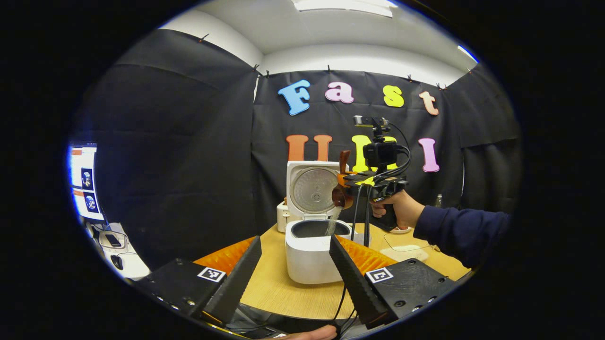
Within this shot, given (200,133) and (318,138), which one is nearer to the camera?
(200,133)

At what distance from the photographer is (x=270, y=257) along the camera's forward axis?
0.477 meters

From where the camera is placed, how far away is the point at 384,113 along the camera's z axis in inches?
37.01

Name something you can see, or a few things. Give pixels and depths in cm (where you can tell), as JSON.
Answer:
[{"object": "wooden spoon", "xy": [340, 196]}, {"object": "white rice cooker", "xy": [309, 257], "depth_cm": 29.0}, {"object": "lit monitor", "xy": [82, 182]}, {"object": "wooden table", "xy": [279, 293]}, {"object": "bottle", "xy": [438, 200]}]

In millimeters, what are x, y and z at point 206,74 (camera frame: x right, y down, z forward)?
(-560, -661, 566)

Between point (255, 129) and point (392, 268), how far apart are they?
45.22 inches

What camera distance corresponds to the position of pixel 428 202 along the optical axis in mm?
835

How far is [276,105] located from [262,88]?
0.244 m

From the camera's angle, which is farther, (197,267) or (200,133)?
(200,133)

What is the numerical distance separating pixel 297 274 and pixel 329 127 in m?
0.995

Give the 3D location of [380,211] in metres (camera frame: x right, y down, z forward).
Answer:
(0.168, 0.095, 0.281)

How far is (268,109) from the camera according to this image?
3.439 feet

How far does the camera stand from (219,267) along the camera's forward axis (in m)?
0.075

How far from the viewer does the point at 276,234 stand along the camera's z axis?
69.4cm

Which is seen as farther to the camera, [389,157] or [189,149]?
[189,149]

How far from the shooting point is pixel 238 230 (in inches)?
35.28

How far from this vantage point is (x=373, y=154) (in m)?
0.296

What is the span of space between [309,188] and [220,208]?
1.956 ft
